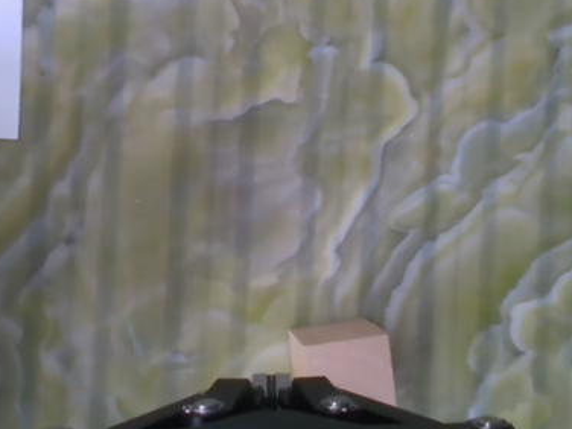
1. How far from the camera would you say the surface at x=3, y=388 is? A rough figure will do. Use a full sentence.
Looking through the camera, the surface at x=3, y=388 is about 399 millimeters away.
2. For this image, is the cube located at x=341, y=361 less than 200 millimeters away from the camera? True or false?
False
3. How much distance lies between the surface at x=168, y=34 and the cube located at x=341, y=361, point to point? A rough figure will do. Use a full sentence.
The surface at x=168, y=34 and the cube located at x=341, y=361 sit about 215 millimeters from each other.
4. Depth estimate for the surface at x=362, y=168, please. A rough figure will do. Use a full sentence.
The distance between the lens and the surface at x=362, y=168 is 430 millimeters.
